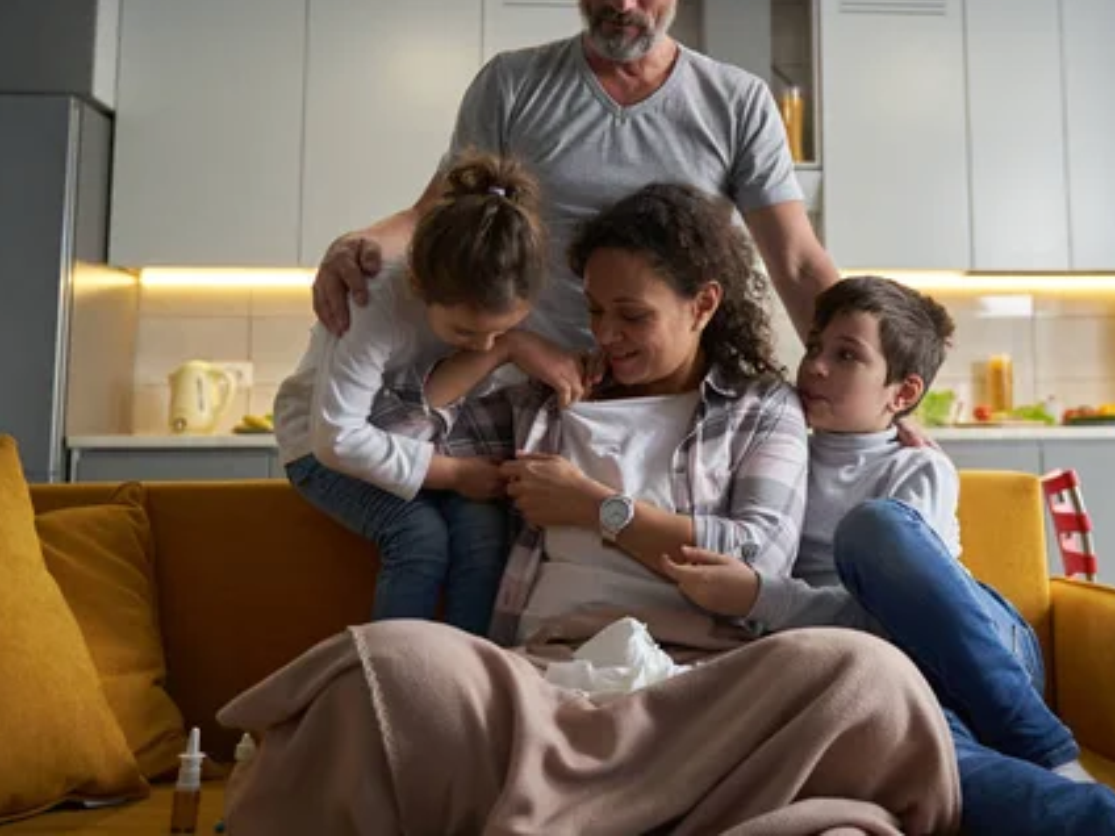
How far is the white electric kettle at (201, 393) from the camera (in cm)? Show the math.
Opposite edges: (201, 360), (201, 434)
True size ≈ 25.2 cm
Apparent size = 434 − 360 = 74 px
Focal length ≈ 1330 px
Depth = focal length × true size ÷ apparent size = 1330 × 25.2 ÷ 74 = 452.9 cm
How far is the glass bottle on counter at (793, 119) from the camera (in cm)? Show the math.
Opposite edges: (794, 81), (794, 160)
True size ≈ 28.7 cm
Apparent size = 160 − 81 = 79 px
Depth = focal length × true size ÷ apparent size = 1330 × 28.7 ÷ 79 = 483.2 cm
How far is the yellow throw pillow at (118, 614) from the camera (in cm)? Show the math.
Opposite edges: (86, 503), (162, 777)
True size ≈ 37.3 cm
Apparent size = √((162 − 86)² + (777 − 503)²) = 284 px
Depth = focal length × true size ÷ apparent size = 1330 × 37.3 ÷ 284 = 174.7 cm
